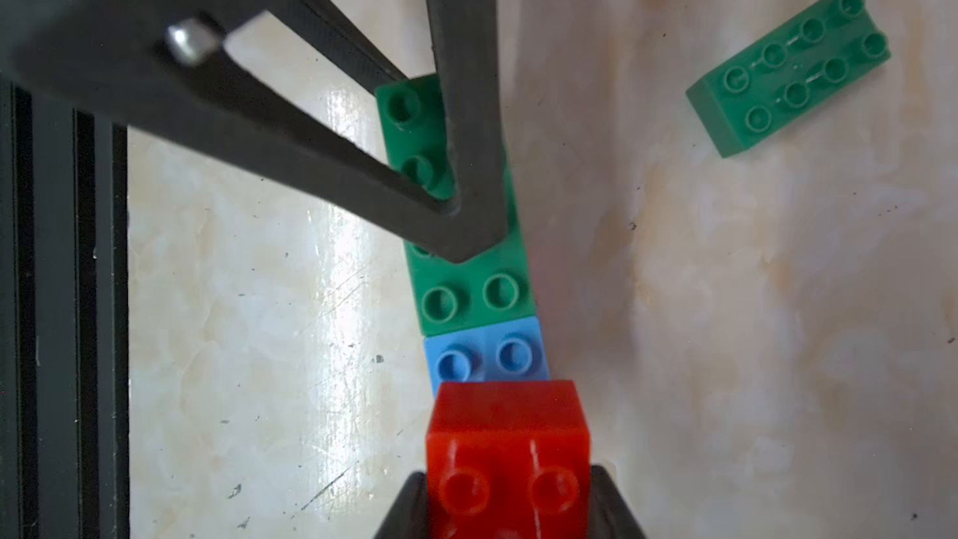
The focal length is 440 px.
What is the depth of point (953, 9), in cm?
18.3
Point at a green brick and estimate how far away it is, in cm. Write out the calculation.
Pixel: (830, 46)
Endpoints: (766, 35), (813, 108)
Span in the image = √((813 − 766)² + (108 − 35)²) = 87 px
Actual span ≈ 3.2 cm
Depth = focal length × actual span / span in the image = 440 × 3.2 / 87 = 16.2 cm
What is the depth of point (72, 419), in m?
0.202
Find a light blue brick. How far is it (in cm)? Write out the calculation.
Pixel: (496, 352)
Endpoints: (429, 370), (543, 347)
Span in the image = √((543 − 429)² + (370 − 347)²) = 116 px
Actual span ≈ 3.0 cm
Depth = focal length × actual span / span in the image = 440 × 3.0 / 116 = 11.4 cm
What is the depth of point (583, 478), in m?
0.085
